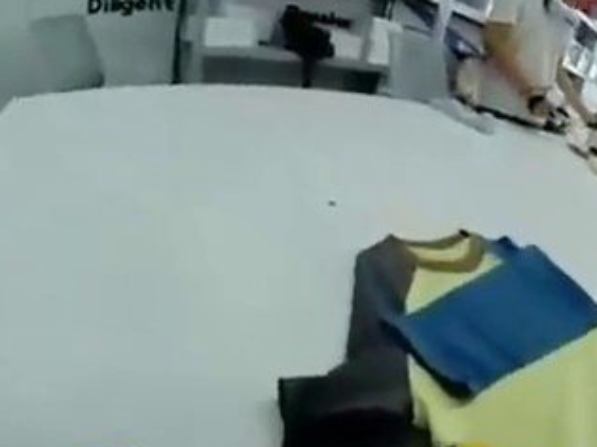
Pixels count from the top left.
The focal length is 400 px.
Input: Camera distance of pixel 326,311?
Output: about 31.6cm
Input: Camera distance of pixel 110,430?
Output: about 19.2cm
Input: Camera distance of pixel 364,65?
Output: about 229.3cm
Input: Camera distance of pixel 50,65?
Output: about 137.9cm
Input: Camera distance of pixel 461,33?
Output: about 307.2cm
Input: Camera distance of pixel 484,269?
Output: about 40.8cm
